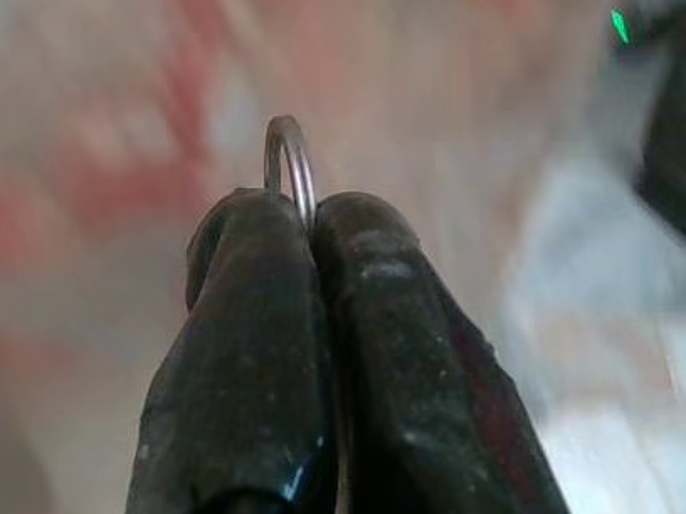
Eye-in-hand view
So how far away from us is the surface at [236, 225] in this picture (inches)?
3.0
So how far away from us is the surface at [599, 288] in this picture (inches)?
35.5
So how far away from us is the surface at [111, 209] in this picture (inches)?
7.9
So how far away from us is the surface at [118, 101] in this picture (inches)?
6.8
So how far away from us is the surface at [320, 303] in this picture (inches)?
2.6
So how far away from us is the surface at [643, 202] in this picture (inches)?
37.3
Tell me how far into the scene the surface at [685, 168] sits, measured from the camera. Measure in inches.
36.7
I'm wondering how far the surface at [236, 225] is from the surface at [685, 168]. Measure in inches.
38.6
